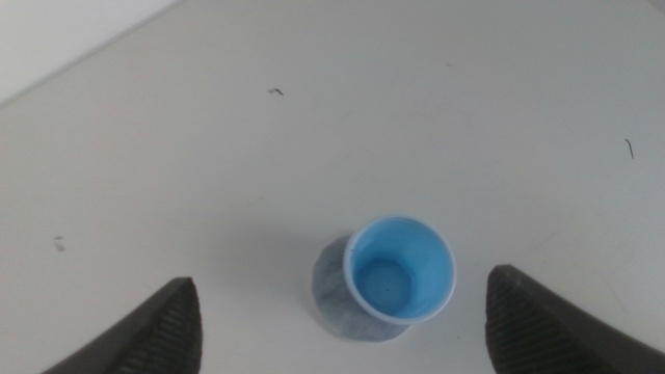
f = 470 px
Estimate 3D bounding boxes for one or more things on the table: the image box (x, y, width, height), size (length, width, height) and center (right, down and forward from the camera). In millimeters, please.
1. blue cup: [343, 216, 113, 109], [78, 68, 59], [51, 67, 363] mm

